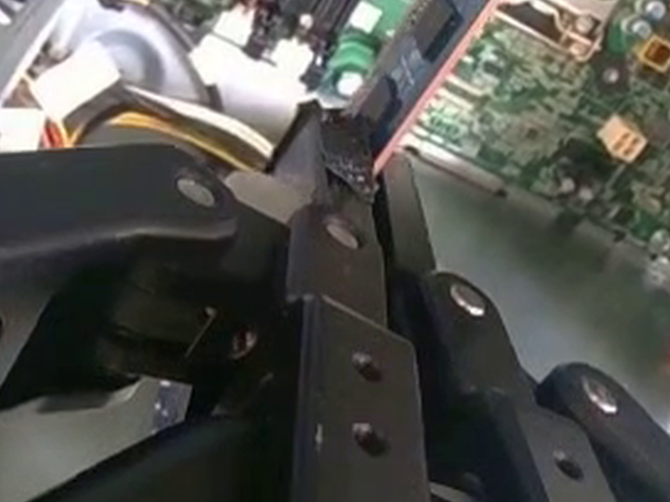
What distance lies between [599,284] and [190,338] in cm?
24.8

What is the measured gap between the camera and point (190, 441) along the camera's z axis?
83 mm

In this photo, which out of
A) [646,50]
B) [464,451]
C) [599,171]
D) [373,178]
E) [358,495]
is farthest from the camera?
[599,171]

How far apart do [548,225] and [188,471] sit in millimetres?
295

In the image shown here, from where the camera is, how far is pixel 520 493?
0.086m

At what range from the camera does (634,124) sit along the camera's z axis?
0.336 meters

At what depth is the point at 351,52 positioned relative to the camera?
1.048 feet

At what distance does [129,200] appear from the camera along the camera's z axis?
103 millimetres

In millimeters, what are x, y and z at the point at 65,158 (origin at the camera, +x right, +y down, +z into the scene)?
(-29, -10, 102)

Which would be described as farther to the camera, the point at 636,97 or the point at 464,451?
the point at 636,97

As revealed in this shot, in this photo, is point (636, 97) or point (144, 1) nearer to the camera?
point (144, 1)

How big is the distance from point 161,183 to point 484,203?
24.7 centimetres

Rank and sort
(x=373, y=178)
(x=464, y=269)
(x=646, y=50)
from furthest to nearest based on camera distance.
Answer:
(x=646, y=50)
(x=464, y=269)
(x=373, y=178)

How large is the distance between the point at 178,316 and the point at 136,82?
23.8cm

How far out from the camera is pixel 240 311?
113mm

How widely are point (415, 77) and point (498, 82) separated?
0.183 meters

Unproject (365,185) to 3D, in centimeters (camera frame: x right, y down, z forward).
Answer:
(0.4, -1.0, 14.2)

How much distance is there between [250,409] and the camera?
3.72 inches

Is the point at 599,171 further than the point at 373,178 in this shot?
Yes

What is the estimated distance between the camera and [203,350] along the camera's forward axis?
113 millimetres

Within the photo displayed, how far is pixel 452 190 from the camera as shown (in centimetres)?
33.9

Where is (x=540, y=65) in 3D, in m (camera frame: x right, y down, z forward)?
(0.068, -0.062, 0.325)

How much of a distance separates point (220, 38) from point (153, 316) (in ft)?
0.730
